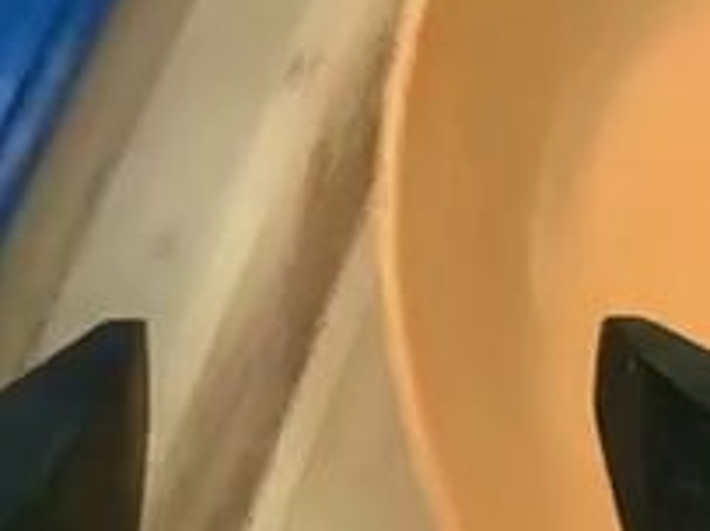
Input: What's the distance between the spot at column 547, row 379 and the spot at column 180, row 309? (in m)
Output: They're about 0.069 metres apart.
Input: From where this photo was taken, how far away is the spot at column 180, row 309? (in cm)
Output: Roughly 20.0 centimetres from the viewpoint.
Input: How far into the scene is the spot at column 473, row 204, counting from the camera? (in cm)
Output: 21.1 centimetres.
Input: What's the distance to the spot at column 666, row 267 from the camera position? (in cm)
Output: Depth: 23.0 centimetres.
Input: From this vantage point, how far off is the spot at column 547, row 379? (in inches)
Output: That's 8.4 inches.
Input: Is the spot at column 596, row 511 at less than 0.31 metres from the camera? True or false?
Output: true
